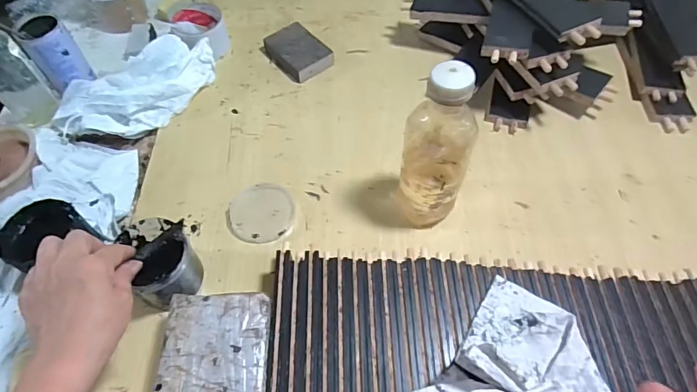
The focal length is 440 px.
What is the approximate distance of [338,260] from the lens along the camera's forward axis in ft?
1.522

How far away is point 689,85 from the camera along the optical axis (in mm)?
679

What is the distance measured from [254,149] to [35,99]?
0.359m

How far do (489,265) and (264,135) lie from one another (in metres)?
0.354

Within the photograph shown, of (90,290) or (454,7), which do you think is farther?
(454,7)

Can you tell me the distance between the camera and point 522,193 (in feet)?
1.907

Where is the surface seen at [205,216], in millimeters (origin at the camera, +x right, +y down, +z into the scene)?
(-185, 27, 559)

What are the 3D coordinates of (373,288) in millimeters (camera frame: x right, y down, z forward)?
(25, 95, 449)

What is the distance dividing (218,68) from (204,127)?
12.8cm

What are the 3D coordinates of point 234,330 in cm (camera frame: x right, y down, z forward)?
(-10.9, 12.9, 41.2)

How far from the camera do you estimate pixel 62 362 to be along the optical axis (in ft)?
1.052

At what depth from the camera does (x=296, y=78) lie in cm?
68.8

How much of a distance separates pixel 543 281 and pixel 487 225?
0.364 ft

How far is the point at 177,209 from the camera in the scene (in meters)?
0.558

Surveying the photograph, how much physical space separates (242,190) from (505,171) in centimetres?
35.4

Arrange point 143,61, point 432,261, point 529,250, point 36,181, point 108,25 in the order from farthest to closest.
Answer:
point 108,25 → point 143,61 → point 36,181 → point 529,250 → point 432,261

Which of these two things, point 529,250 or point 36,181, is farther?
point 36,181

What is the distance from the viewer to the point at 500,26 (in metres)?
0.570

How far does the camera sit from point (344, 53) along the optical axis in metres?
0.724

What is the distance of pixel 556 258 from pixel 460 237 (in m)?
0.113

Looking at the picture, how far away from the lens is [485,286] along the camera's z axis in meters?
0.446

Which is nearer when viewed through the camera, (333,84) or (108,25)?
(333,84)

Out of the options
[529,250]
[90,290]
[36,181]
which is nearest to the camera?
[90,290]
